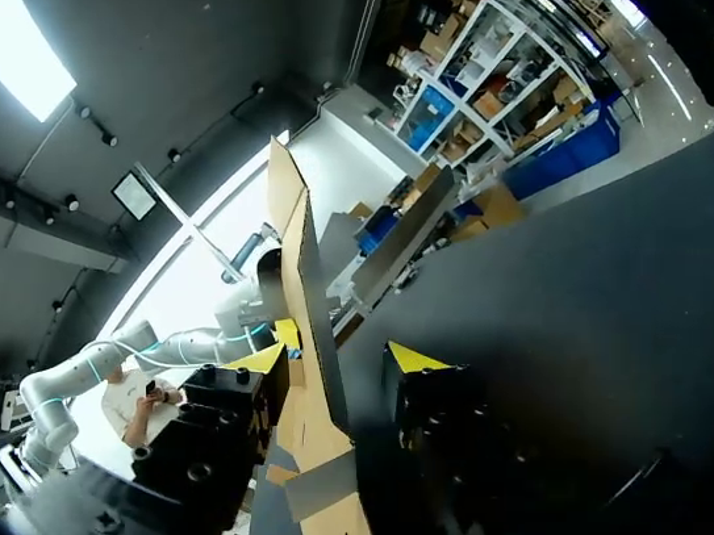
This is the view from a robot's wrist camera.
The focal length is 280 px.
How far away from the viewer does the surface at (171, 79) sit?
1.80 metres.
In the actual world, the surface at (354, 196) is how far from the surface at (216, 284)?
2.13 metres.
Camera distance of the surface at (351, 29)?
2.60 metres.
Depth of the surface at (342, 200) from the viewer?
3.59 metres.
